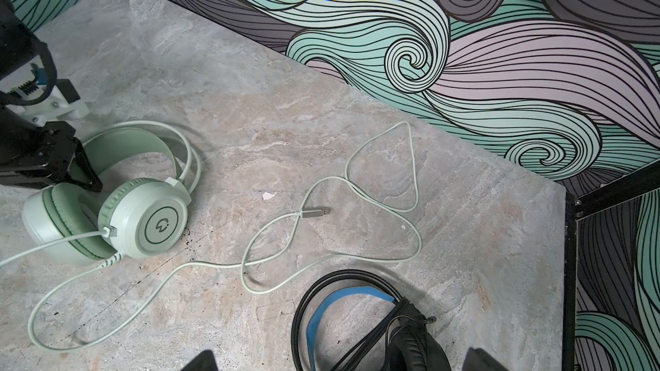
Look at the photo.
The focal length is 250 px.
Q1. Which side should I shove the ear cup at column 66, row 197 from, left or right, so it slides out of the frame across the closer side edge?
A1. right

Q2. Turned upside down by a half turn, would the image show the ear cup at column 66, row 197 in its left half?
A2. no

